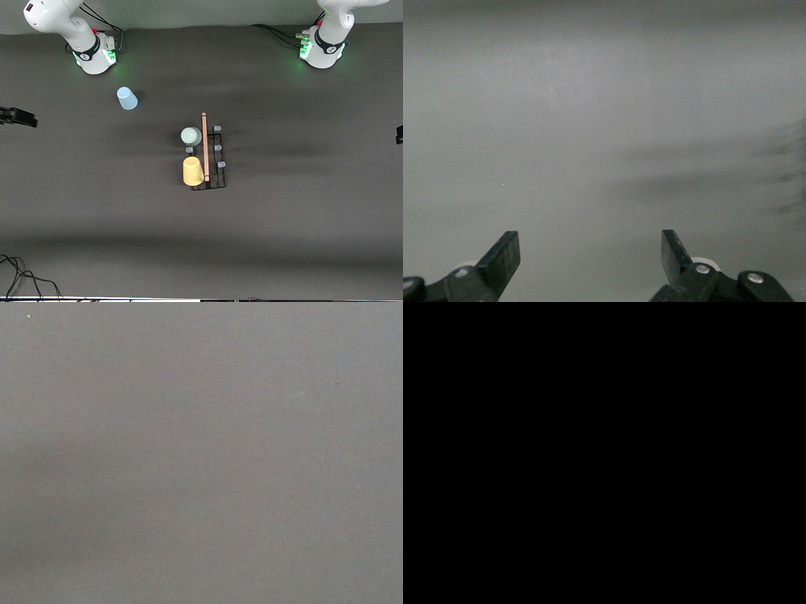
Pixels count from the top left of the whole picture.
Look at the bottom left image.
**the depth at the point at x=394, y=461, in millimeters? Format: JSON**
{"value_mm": 615}

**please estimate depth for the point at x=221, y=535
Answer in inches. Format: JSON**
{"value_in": 24.7}

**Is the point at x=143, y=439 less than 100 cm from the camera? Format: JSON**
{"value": true}

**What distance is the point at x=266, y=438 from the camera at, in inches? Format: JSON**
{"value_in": 23.4}

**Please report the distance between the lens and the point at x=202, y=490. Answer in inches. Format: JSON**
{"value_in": 23.9}

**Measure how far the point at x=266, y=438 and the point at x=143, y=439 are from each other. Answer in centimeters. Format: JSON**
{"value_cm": 12.8}

